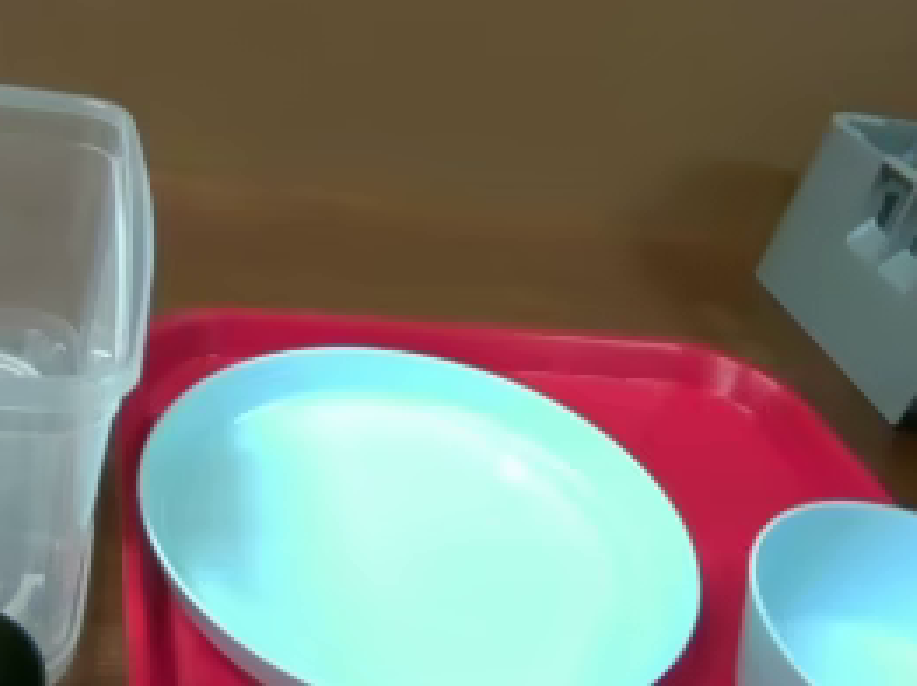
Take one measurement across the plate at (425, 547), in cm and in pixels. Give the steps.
Actual size ≈ 18.1 cm
Opposite edges: (146, 458), (687, 638)
Apparent size = √((687 - 146)² + (638 - 458)²) = 570 px
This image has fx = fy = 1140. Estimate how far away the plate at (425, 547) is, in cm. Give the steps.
Distance from the camera = focal length · actual size / apparent size = 1140 · 18.1 / 570 = 36.2 cm
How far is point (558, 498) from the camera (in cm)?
41.6
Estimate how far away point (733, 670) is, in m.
0.364
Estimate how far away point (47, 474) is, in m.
0.275
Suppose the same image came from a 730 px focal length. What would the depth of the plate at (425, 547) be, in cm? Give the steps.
Distance from the camera = focal length · actual size / apparent size = 730 · 18.1 / 570 = 23.2 cm
